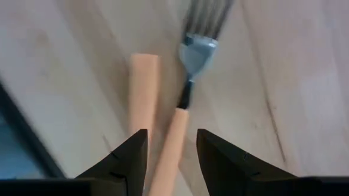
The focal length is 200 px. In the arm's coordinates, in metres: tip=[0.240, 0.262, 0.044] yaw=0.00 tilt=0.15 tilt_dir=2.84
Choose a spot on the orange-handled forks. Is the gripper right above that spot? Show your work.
Orange-handled forks: pixel (171, 148)
Going straight down, the gripper lands at: (180, 115)
Offset right in the image ≈ -0.006 m
Offset up in the image ≈ -0.027 m
Image right, in the arm's axes = (cos(yaw), sin(yaw)) = (cos(0.00), sin(0.00)) = (1.000, 0.000)
Image up, in the arm's axes = (-sin(yaw), cos(yaw)) = (0.000, 1.000)
Move = offset right * image right + offset up * image up = -0.006 * (1.000, 0.000) + (-0.027) * (0.000, 1.000) = (-0.006, -0.027) m
New position = tip + move = (0.240, 0.262) + (-0.006, -0.027) = (0.234, 0.235) m
Distance to move = sqrt((-0.006)^2 + (-0.027)^2) = 0.028 m
Lined up (within 0.02 m)? 0.028 >= 0.02, so no
